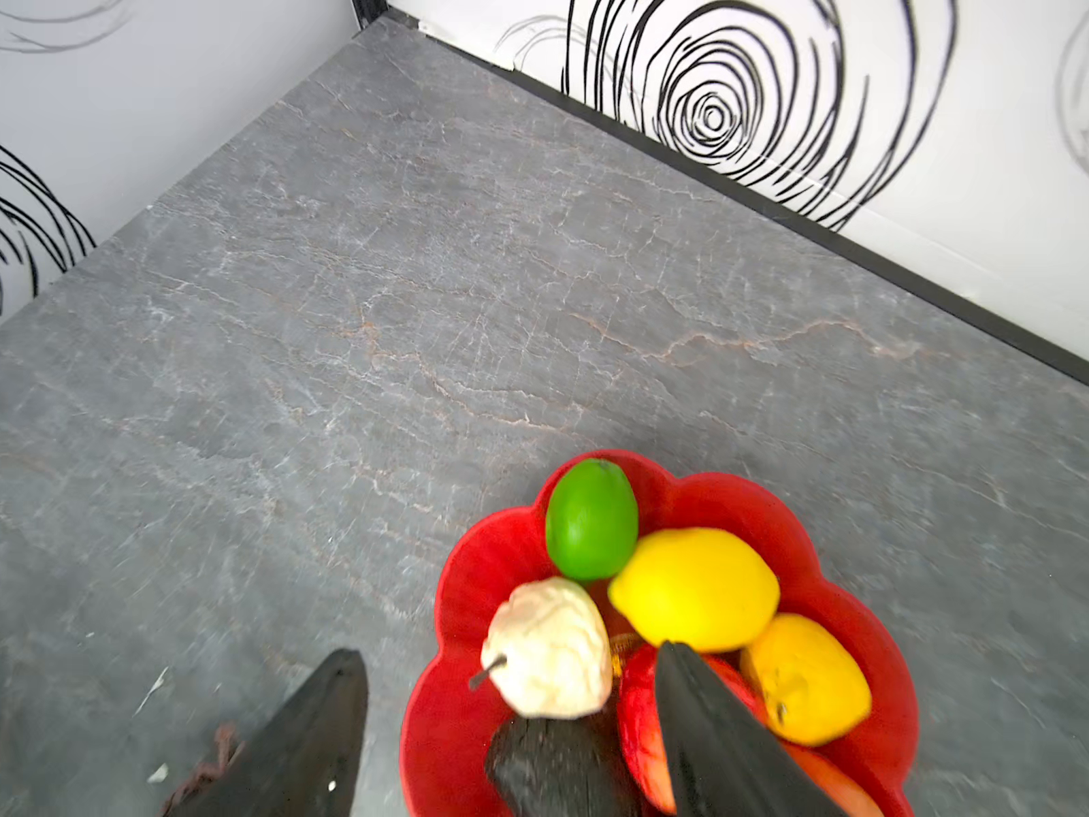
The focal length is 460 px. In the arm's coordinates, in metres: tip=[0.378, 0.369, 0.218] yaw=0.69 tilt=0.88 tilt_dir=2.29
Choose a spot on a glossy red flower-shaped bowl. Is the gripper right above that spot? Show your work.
Glossy red flower-shaped bowl: at (499, 557)
Going straight down, the gripper lands at: (517, 640)
Offset right in the picture ≈ -0.011 m
Offset up in the picture ≈ 0.040 m
Picture right, in the arm's axes = (cos(yaw), sin(yaw)) = (cos(0.69), sin(0.69)) = (0.771, 0.637)
Picture up, in the arm's axes = (-sin(yaw), cos(yaw)) = (-0.637, 0.771)
Move = offset right × picture right + offset up × picture up = -0.011 × (0.771, 0.637) + 0.040 × (-0.637, 0.771) = (-0.034, 0.024) m
Goal = tip + move = (0.378, 0.369) + (-0.034, 0.024) = (0.344, 0.393) m
Distance to move = √((-0.034)² + 0.024²) = 0.042 m
Lined up (within 0.02 m)? 0.042 ≥ 0.02, so no
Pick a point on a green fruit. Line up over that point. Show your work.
Green fruit: at (594, 503)
Going straight down, the gripper lands at: (517, 640)
Offset right in the picture ≈ 0.041 m
Offset up in the picture ≈ 0.061 m
Picture right, in the arm's axes = (cos(yaw), sin(yaw)) = (cos(0.69), sin(0.69)) = (0.771, 0.637)
Picture up, in the arm's axes = (-sin(yaw), cos(yaw)) = (-0.637, 0.771)
Move = offset right × picture right + offset up × picture up = 0.041 × (0.771, 0.637) + 0.061 × (-0.637, 0.771) = (-0.007, 0.073) m
Goal = tip + move = (0.378, 0.369) + (-0.007, 0.073) = (0.371, 0.442) m
Distance to move = √((-0.007)² + 0.073²) = 0.073 m
Lined up already (within 0.02 m)? 0.073 ≥ 0.02, so no
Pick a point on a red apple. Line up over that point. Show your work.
Red apple: at (640, 719)
Going straight down, the gripper lands at: (517, 640)
Offset right in the picture ≈ 0.059 m
Offset up in the picture ≈ -0.034 m
Picture right, in the arm's axes = (cos(yaw), sin(yaw)) = (cos(0.69), sin(0.69)) = (0.771, 0.637)
Picture up, in the arm's axes = (-sin(yaw), cos(yaw)) = (-0.637, 0.771)
Move = offset right × picture right + offset up × picture up = 0.059 × (0.771, 0.637) + (-0.034) × (-0.637, 0.771) = (0.067, 0.011) m
Goal = tip + move = (0.378, 0.369) + (0.067, 0.011) = (0.445, 0.380) m
Distance to move = √(0.067² + 0.011²) = 0.068 m
Lined up already (within 0.02 m)? 0.068 ≥ 0.02, so no
